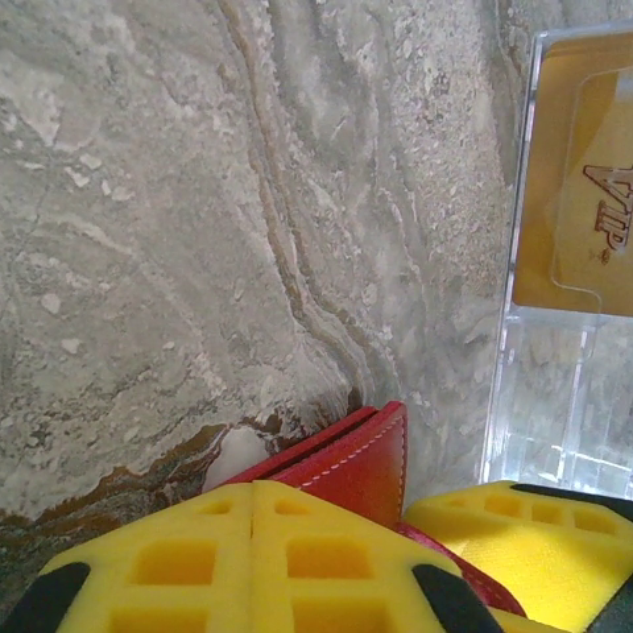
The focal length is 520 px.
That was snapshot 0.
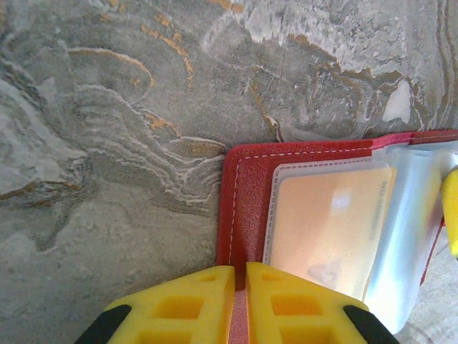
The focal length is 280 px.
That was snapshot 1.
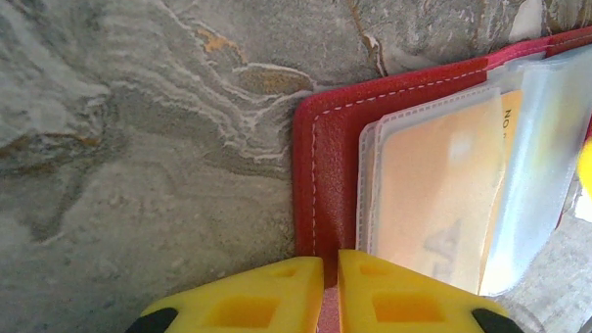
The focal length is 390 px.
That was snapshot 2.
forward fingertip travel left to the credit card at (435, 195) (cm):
1.3
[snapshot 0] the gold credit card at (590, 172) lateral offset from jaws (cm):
11.5 to the right
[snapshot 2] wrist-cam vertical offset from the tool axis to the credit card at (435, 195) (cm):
1.3 up
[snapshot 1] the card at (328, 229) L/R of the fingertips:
right
